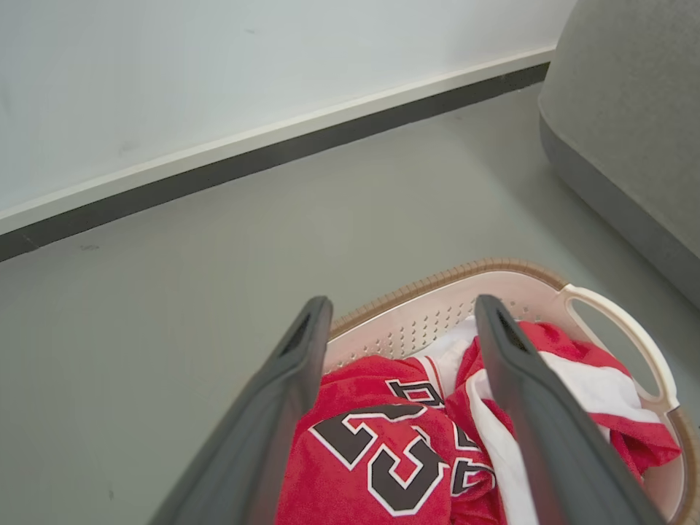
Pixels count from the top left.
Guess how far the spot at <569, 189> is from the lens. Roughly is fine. Around 53 centimeters.
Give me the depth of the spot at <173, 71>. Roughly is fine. It's roughly 46 centimeters from the lens.
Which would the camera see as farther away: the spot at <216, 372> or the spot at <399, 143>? I think the spot at <399, 143>.
